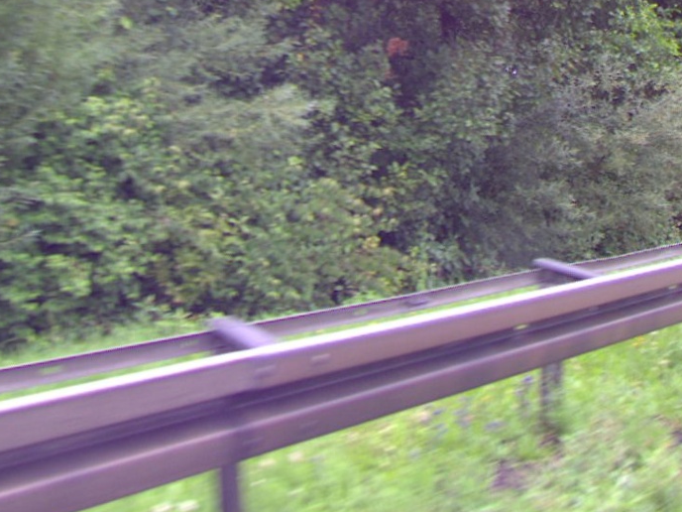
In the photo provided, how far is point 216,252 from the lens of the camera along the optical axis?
336 inches

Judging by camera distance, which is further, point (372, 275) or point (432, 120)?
point (432, 120)

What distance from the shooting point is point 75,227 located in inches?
304

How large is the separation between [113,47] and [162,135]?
91 cm

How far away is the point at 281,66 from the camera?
10001 mm

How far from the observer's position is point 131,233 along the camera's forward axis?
26.3ft

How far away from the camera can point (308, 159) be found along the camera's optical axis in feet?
33.5

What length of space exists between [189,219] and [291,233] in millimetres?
1019

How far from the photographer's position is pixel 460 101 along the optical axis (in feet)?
36.2

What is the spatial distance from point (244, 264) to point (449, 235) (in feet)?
15.9

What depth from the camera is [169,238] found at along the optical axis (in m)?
8.59

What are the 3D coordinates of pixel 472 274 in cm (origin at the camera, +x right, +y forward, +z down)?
(166, 1329, 20)

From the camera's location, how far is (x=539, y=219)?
43.7 ft

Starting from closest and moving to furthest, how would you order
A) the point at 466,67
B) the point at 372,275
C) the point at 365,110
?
the point at 372,275 → the point at 365,110 → the point at 466,67

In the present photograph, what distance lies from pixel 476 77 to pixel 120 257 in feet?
16.9

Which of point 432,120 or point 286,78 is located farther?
point 432,120

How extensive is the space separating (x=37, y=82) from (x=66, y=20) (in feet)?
1.84

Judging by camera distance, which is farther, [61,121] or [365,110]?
[365,110]

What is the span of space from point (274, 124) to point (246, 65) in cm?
82

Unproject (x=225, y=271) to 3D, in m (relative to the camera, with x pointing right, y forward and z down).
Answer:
(-1.04, 8.82, 0.13)

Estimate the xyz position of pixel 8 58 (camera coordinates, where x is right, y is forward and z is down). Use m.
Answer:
(-2.70, 7.62, -1.52)

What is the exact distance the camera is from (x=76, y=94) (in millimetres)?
7621

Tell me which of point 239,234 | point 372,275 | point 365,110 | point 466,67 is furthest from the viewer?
point 466,67
